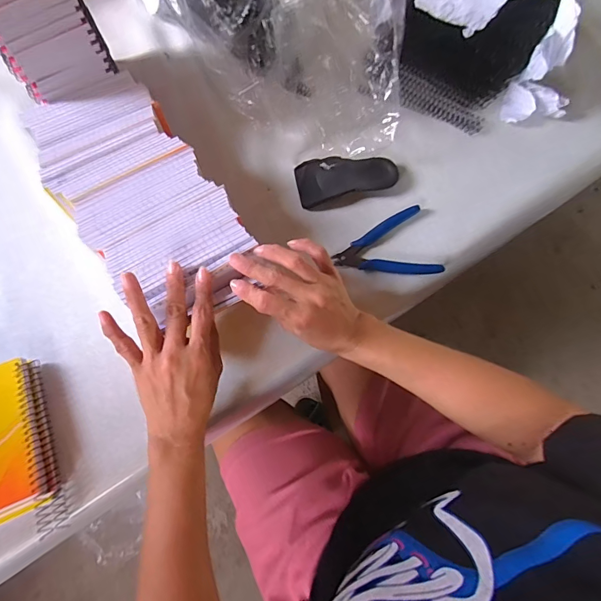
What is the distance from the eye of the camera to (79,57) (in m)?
0.41

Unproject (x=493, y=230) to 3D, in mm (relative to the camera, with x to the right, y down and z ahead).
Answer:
(222, -82, 478)

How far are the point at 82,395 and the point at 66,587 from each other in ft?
3.17

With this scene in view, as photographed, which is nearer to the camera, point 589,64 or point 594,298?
point 589,64

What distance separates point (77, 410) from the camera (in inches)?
16.25

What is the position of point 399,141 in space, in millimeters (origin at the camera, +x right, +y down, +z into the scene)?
(122, -200, 507)

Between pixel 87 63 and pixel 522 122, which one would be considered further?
pixel 522 122

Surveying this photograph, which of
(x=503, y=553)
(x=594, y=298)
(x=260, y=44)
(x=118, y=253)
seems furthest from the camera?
(x=594, y=298)

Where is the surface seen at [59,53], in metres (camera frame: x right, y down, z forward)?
(-0.250, -0.256, 0.401)

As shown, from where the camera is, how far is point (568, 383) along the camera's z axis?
121.8 cm

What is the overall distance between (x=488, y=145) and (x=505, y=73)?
0.11 meters

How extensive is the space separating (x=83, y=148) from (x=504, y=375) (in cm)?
47.4

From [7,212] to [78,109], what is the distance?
0.513ft

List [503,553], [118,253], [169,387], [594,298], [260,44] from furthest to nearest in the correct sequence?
[594,298] → [260,44] → [118,253] → [169,387] → [503,553]

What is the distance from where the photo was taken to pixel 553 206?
50.9cm

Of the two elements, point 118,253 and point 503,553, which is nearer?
point 503,553

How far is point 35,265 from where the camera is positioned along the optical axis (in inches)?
18.18

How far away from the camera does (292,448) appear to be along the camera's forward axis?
56.0cm

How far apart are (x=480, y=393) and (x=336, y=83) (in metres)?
0.41

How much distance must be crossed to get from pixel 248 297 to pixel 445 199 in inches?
10.78

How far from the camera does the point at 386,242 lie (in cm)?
47.1

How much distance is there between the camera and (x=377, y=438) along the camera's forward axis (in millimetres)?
546

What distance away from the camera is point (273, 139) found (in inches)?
19.63
